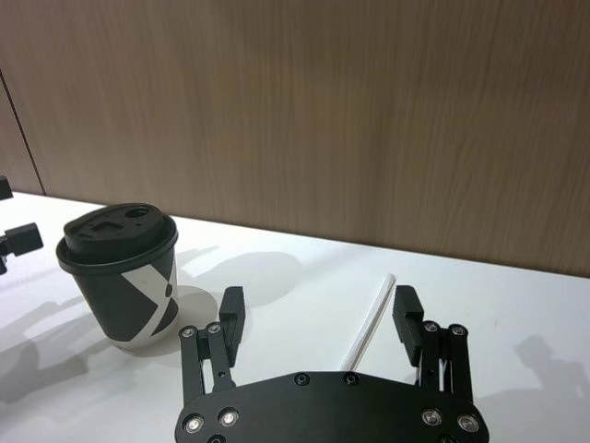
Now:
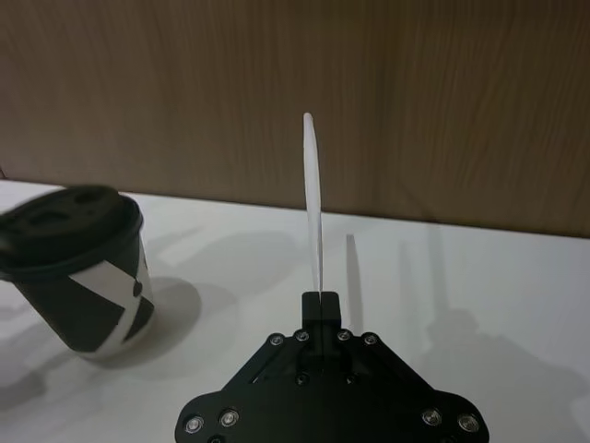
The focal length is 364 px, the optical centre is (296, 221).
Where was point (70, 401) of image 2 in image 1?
[107, 379]
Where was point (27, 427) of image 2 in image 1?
[73, 397]
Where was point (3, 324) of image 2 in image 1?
[51, 316]
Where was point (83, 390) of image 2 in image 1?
[117, 372]
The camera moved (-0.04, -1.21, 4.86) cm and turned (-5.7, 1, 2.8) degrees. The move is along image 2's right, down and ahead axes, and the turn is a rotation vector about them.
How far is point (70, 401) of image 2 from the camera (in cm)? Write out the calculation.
Match in image 1: (107, 379)
Lens distortion: small
Without the rotation = (107, 379) rotated by (5.7, -1, -2.8) degrees = (113, 348)
Parallax in y = 348 - 401 = -53 px
Pixels from centre = 348 - 221 = 127 px
Depth = (focal length * move down - pixels from centre * move ahead) / parallax = (364 * (-1.21) - 127 * 4.86) / (-53) = (-440.44 - 617.22) / (-53) = -1057.66 / (-53) = 20.0 cm
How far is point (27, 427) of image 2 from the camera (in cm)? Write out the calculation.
Match in image 1: (73, 397)
Lens distortion: small
Without the rotation = (73, 397) rotated by (5.7, -1, -2.8) degrees = (82, 366)
Parallax in y = 366 - 427 = -61 px
Pixels from centre = 366 - 221 = 145 px
Depth = (focal length * move down - pixels from centre * move ahead) / parallax = (364 * (-1.21) - 145 * 4.86) / (-61) = (-440.44 - 704.7) / (-61) = -1145.14 / (-61) = 18.8 cm
